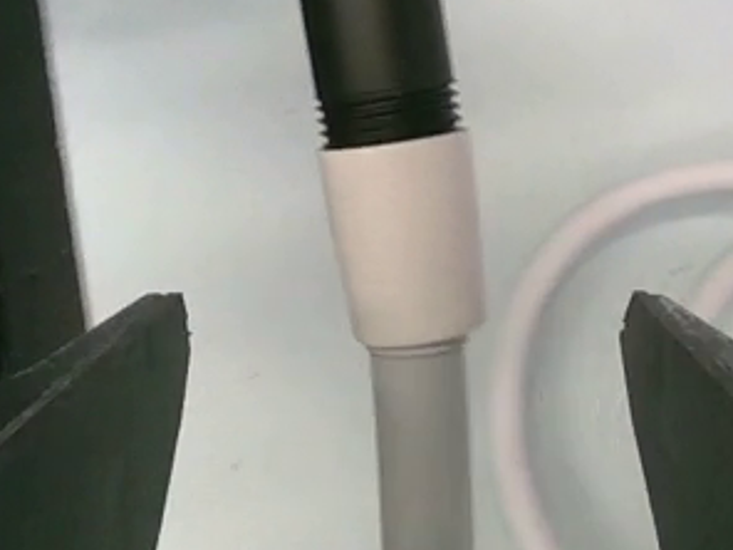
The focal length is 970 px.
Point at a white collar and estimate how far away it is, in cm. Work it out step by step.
Pixel: (407, 234)
Opposite edges: (394, 143), (423, 346)
Size in the image = sqrt((423 - 394)^2 + (346 - 143)^2) = 205 px
Real size ≈ 2.8 cm
Depth = focal length * real size / size in the image = 970 * 2.8 / 205 = 13.2 cm
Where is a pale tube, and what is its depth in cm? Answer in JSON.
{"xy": [513, 410], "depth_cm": 36.6}
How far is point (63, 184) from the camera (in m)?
0.403
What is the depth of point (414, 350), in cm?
13.4
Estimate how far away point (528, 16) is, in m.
0.453
